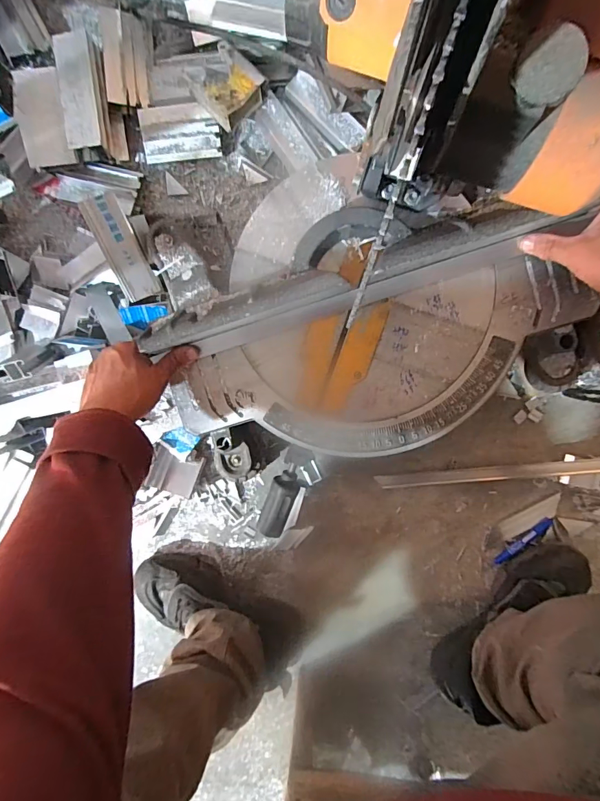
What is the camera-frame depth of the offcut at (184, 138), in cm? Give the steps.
Edges: (142, 138), (221, 129)
Physical size across the view ≈ 11.0 cm
Size in the image = sqrt((221 - 142)^2 + (138 - 129)^2) = 80 px
Focal length ≈ 410 px
Distance = focal length * physical size / size in the image = 410 * 11.0 / 80 = 56.4 cm
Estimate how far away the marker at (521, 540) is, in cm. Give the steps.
Edges: (493, 562), (553, 521)
Physical size across the view ≈ 10.7 cm
Size in the image = sqrt((553 - 493)^2 + (562 - 521)^2) = 73 px
Distance = focal length * physical size / size in the image = 410 * 10.7 / 73 = 60.1 cm
